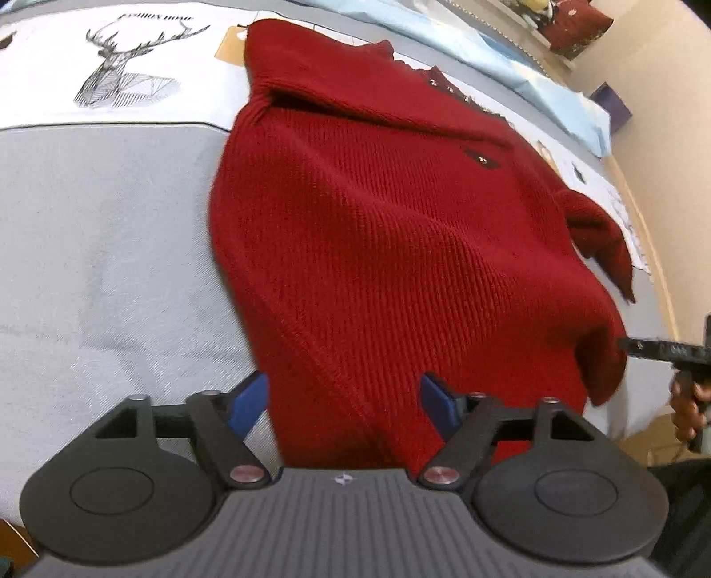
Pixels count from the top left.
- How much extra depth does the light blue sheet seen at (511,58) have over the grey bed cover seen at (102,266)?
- 22.5 inches
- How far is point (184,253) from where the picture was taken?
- 8.3 inches
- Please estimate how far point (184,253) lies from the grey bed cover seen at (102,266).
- 2.5 inches
